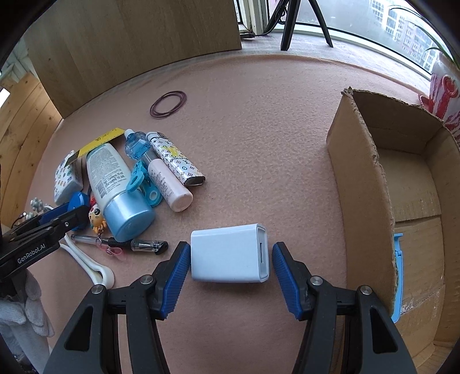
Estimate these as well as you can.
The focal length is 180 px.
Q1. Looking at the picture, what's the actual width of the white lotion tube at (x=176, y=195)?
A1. 1.7 centimetres

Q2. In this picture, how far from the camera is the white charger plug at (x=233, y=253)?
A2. 10.1 centimetres

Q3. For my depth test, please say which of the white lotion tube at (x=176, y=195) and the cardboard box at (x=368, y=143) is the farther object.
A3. the white lotion tube

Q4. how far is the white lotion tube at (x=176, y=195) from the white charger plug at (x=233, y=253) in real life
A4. 6.1 centimetres

